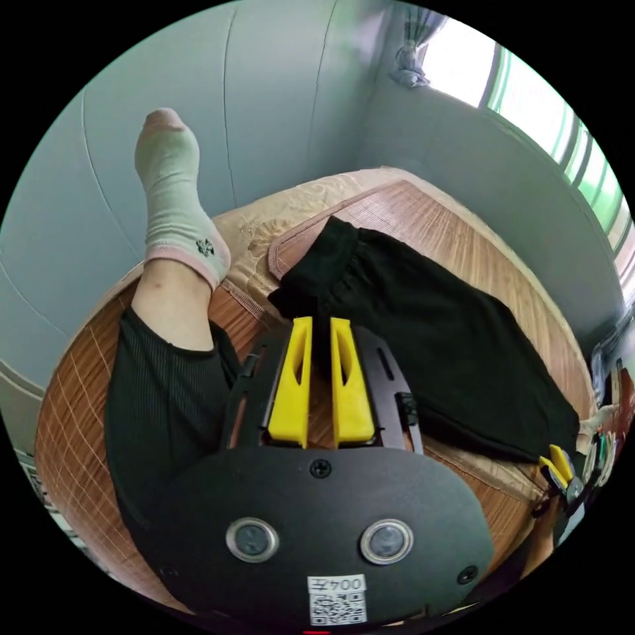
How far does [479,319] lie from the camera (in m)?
0.275

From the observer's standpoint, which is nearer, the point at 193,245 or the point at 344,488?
the point at 344,488

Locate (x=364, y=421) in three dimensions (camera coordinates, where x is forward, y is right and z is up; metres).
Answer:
(0.065, 0.017, -0.038)

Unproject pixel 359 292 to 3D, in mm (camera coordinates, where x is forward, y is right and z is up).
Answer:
(246, 55, 42)

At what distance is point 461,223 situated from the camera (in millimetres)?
542

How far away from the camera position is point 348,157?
4.386ft

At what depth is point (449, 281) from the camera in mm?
293

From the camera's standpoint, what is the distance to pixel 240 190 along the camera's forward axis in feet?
3.007

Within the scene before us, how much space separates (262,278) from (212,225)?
4.42 inches

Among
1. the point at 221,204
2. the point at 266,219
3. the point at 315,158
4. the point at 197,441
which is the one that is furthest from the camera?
the point at 315,158

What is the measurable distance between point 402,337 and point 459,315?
14.3 cm

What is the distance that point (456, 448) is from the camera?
0.188 m

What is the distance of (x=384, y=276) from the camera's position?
0.265 metres

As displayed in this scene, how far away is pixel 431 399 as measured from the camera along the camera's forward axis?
0.658 feet

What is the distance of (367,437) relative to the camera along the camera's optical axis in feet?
0.198

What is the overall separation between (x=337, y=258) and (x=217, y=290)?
0.189m

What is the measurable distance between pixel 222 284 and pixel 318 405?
230 mm

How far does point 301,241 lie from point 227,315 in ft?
0.585

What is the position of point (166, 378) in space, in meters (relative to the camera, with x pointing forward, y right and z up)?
(0.117, -0.123, -0.044)

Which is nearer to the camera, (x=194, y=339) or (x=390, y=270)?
(x=194, y=339)

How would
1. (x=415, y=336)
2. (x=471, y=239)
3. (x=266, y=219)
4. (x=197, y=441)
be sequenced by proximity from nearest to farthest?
1. (x=197, y=441)
2. (x=415, y=336)
3. (x=266, y=219)
4. (x=471, y=239)

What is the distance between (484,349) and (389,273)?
226 millimetres
